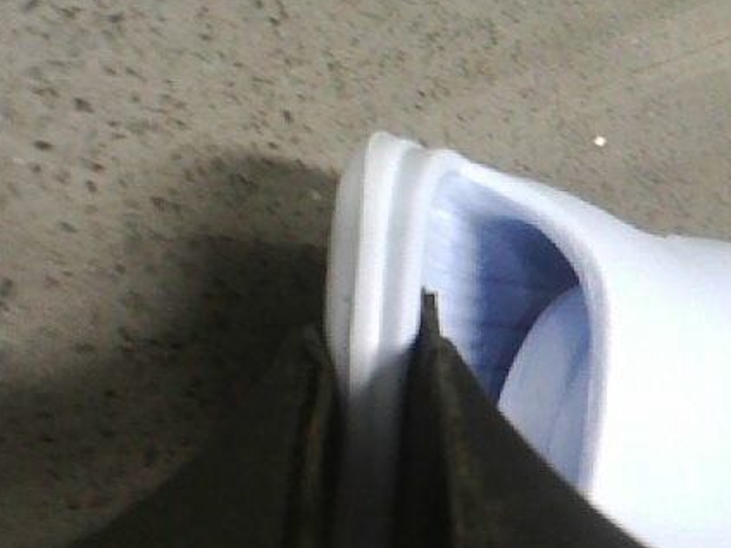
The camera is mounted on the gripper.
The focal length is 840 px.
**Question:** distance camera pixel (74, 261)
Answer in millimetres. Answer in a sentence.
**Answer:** The depth is 139 millimeters.

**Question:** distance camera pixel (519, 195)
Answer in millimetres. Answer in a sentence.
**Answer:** The depth is 158 millimeters.

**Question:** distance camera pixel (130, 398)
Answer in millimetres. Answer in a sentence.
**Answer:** The depth is 142 millimeters.

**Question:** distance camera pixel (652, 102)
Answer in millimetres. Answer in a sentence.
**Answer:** The depth is 335 millimeters.

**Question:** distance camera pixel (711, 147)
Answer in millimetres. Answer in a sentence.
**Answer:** The depth is 374 millimeters.

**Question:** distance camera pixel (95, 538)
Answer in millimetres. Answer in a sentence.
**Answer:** The depth is 68 millimeters.

